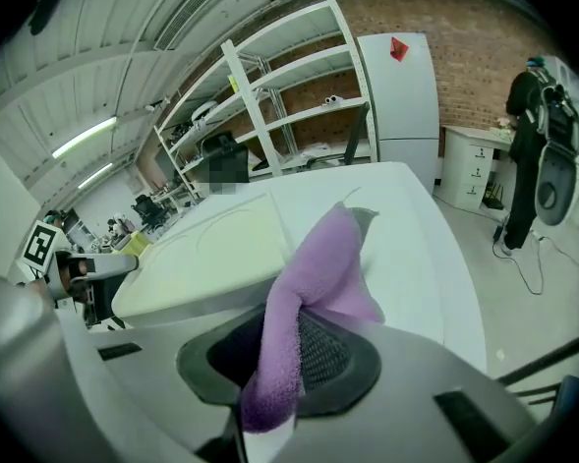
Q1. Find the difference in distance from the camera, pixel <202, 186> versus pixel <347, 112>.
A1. 3.5 ft.

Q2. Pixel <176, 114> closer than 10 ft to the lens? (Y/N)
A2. Y.

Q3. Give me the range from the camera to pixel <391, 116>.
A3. 3.0 ft.

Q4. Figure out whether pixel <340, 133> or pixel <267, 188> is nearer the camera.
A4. Pixel <267, 188>.

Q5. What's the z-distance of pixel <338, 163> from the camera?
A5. 4.2 ft.

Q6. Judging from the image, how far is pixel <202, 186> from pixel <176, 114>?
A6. 4.5 ft.

